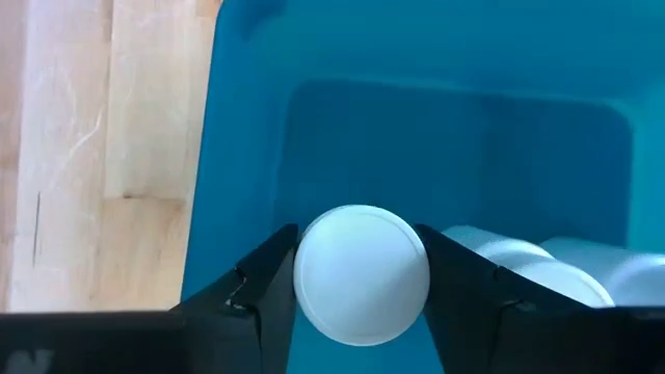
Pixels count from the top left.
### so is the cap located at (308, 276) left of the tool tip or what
Yes

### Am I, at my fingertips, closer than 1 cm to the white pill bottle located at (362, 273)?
No

